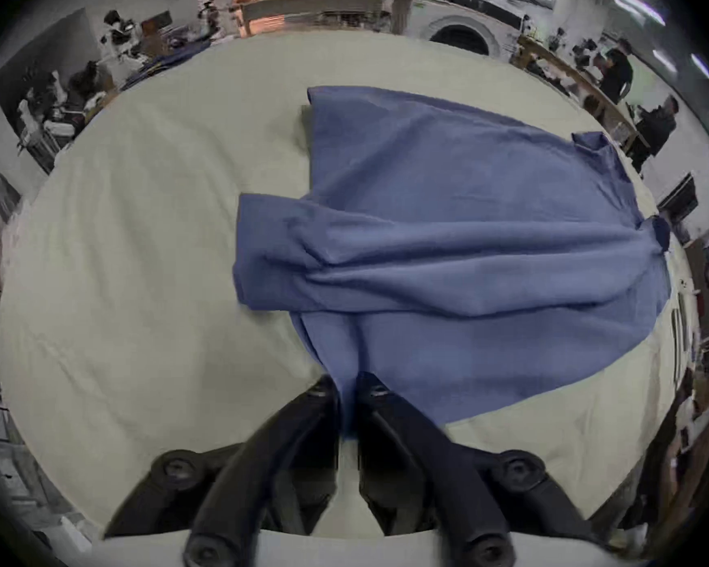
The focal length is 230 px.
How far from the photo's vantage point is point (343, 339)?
136 mm

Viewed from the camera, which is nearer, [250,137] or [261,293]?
[261,293]

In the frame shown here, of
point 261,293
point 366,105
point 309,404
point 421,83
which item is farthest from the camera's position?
point 421,83

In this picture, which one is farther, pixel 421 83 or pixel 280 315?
pixel 421 83

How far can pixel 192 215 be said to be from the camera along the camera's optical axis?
129 millimetres

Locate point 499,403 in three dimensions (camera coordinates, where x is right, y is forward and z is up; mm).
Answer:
(118, 148, -98)

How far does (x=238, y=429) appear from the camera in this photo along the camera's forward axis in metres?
0.091

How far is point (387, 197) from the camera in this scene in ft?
0.530

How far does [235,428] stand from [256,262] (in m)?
0.092

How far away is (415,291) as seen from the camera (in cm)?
14.0

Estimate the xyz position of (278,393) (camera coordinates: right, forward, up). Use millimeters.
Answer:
(-36, 100, -54)

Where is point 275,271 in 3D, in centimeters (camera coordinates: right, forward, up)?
(-4.6, 13.0, 0.7)

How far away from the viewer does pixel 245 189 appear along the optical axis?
0.139 m

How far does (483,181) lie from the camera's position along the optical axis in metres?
0.176

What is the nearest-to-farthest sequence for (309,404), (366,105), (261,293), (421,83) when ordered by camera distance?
(309,404) → (261,293) → (366,105) → (421,83)

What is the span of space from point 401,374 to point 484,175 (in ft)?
0.607

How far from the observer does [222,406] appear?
9.4cm

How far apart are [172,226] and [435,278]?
18.2 cm

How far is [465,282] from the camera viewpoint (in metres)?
0.142

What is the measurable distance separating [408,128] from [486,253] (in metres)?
0.128

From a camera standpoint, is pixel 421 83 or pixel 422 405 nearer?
pixel 422 405

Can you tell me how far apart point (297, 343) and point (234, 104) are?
0.264 m

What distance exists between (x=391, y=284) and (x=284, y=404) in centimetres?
8.9
